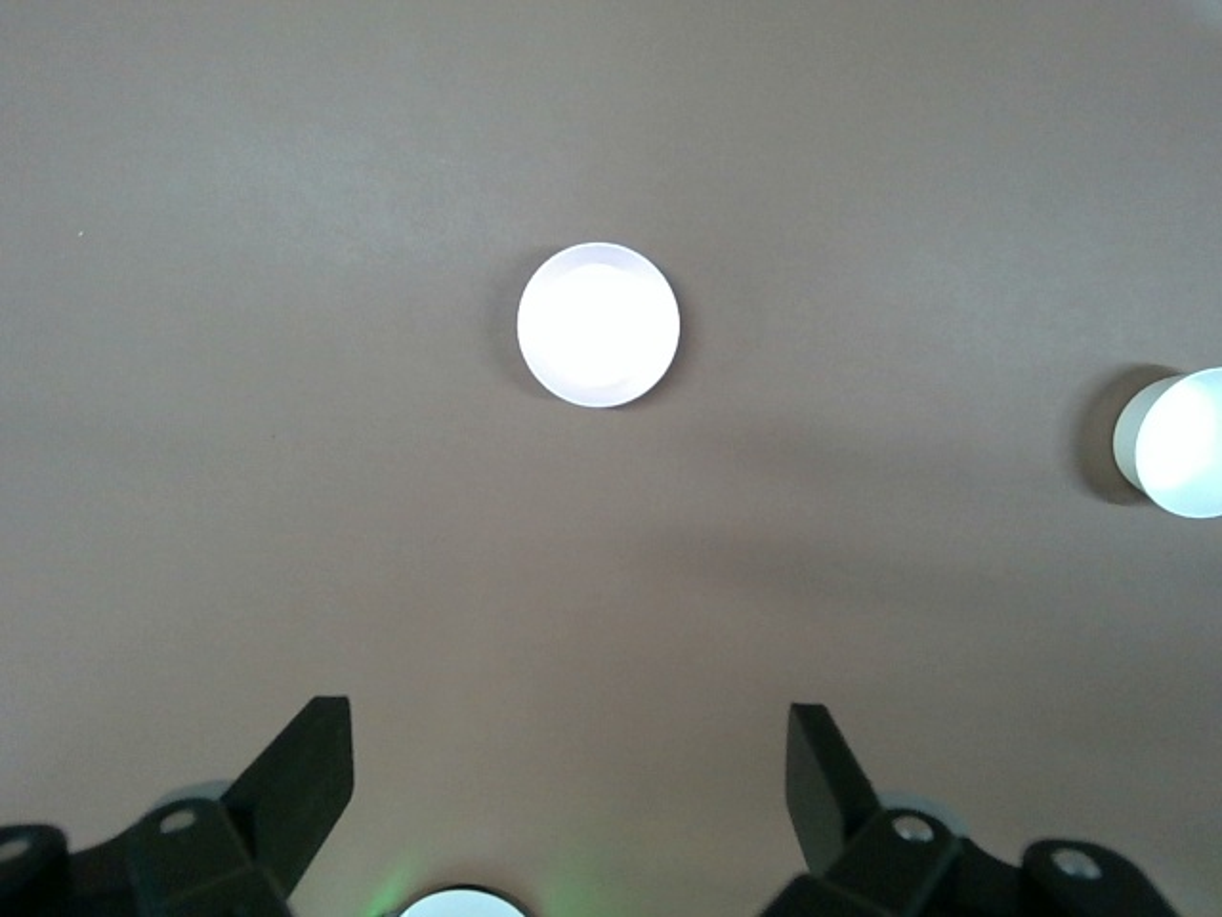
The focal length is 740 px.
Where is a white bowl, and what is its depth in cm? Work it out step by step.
Position in the image: (1177, 446)
Opposite edges: (1166, 379), (1166, 511)
Apparent size = 511 - 379 = 132 px
True size: about 10.3 cm
Distance from the camera = focal length * true size / apparent size = 740 * 10.3 / 132 = 57.7 cm
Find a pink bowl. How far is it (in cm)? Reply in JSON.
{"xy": [598, 325], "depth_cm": 58.6}
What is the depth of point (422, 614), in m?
0.633
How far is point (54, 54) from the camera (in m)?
0.545
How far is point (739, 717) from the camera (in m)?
0.655
